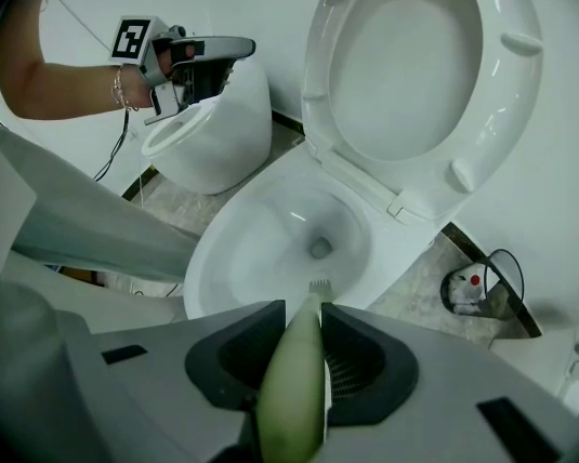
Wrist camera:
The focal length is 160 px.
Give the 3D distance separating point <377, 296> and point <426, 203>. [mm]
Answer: About 174 millimeters.
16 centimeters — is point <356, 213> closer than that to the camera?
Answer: No.
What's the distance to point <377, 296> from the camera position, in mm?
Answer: About 241 millimeters.
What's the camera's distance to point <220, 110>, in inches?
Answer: About 20.4 inches.
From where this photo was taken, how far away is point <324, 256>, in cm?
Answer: About 51.2 centimeters.
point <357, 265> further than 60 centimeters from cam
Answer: No.
